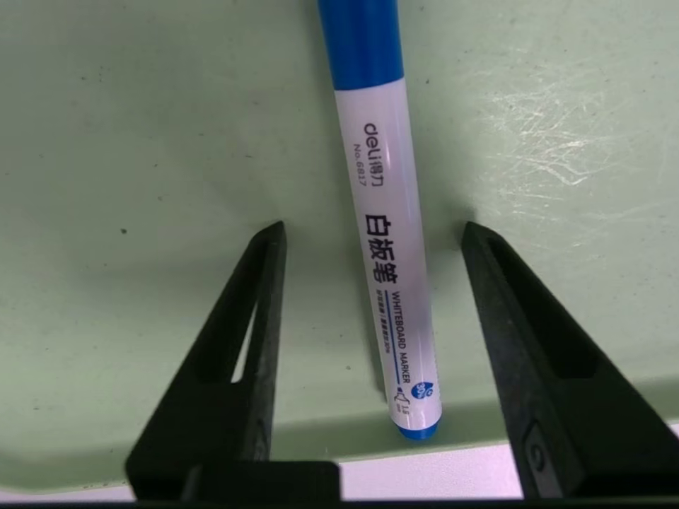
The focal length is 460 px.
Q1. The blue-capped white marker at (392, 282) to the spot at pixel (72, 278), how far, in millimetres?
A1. 88

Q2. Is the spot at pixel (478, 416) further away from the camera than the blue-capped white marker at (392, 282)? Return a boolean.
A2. True

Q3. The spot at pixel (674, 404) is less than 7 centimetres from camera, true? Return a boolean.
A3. False

